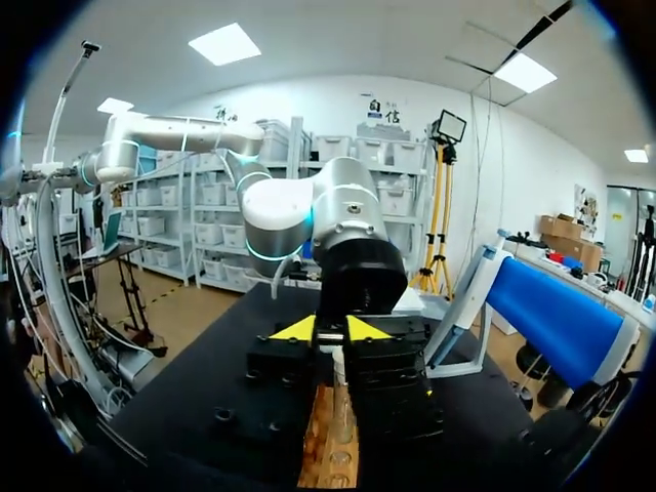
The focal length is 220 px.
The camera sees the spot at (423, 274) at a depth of 1.65m.
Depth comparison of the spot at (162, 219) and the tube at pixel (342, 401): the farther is the spot at (162, 219).
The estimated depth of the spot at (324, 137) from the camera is 1.69m.
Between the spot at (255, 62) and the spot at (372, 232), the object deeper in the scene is the spot at (255, 62).
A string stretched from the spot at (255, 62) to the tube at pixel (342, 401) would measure 2.80m.
